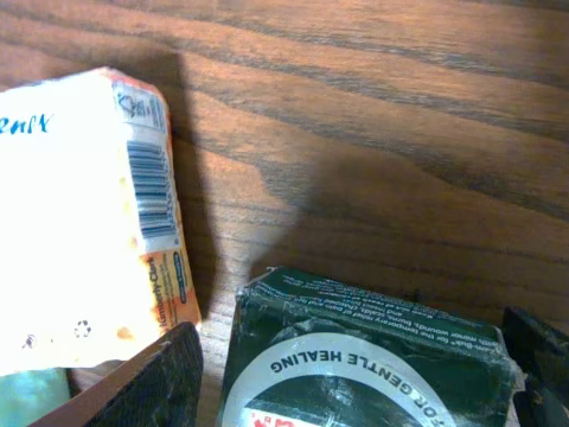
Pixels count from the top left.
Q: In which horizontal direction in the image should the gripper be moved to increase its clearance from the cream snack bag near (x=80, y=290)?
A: Right.
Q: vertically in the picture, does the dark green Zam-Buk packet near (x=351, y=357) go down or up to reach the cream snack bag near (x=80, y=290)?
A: Up.
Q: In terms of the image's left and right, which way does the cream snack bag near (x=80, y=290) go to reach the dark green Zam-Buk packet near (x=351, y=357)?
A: Right.
